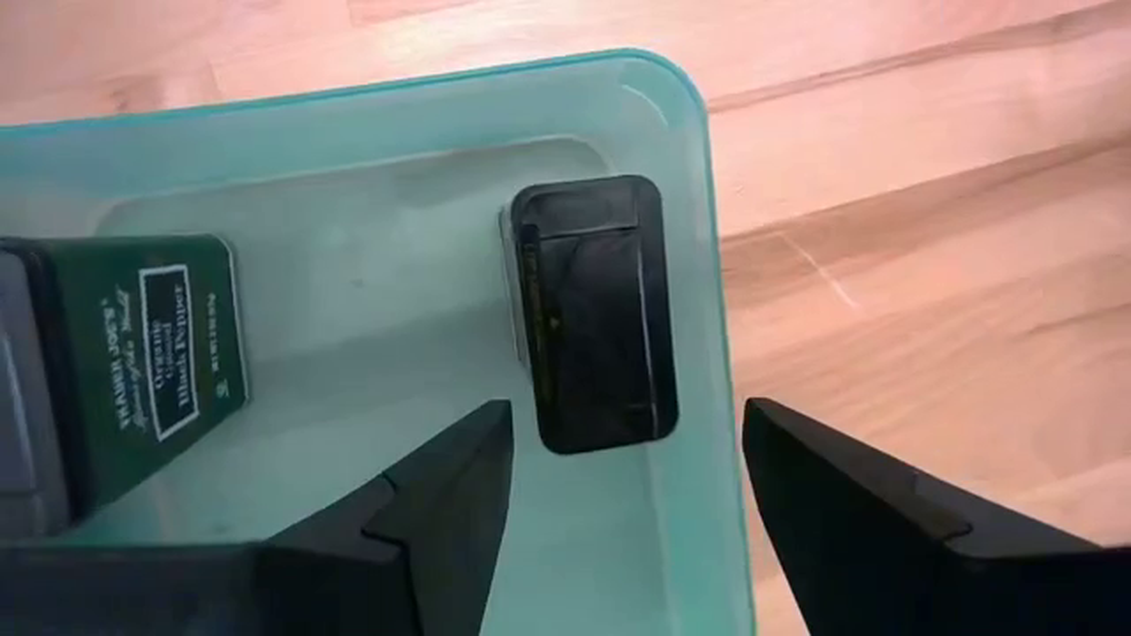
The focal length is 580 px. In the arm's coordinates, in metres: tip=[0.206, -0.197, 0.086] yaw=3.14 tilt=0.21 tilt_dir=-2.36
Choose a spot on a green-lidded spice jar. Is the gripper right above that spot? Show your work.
Green-lidded spice jar: pixel (124, 377)
Going straight down, the gripper lands at: (604, 394)
Error right in the picture ≈ -0.104 m
Error up in the picture ≈ 0.005 m
Picture right, in the arm's axes = (cos(yaw), sin(yaw)) = (cos(3.14), sin(3.14)) = (-1.000, 0.002)
Picture up, in the arm's axes = (-sin(yaw), cos(yaw)) = (-0.002, -1.000)
Move = error right × picture right + error up × picture up = -0.104 × (-1.000, 0.002) + 0.005 × (-0.002, -1.000) = (0.104, -0.005) m
Target = tip + move = (0.206, -0.197) + (0.104, -0.005) = (0.310, -0.202) m
Length of the move = √(0.104² + (-0.005)²) = 0.104 m
Lined up (within 0.02 m)? 0.104 ≥ 0.02, so no
